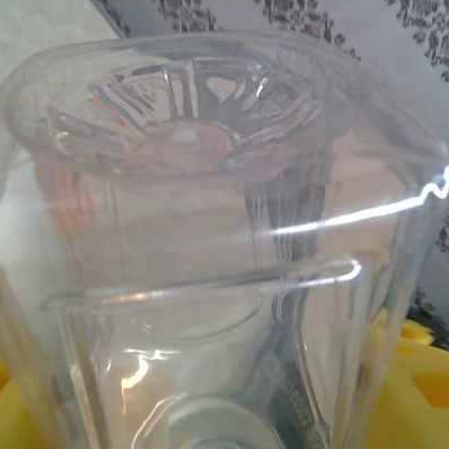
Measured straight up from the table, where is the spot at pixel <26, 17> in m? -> 0.000 m.
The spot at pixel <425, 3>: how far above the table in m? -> 0.337 m.
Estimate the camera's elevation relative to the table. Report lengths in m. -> 0.411 m.
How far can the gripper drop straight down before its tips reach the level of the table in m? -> 0.336 m.
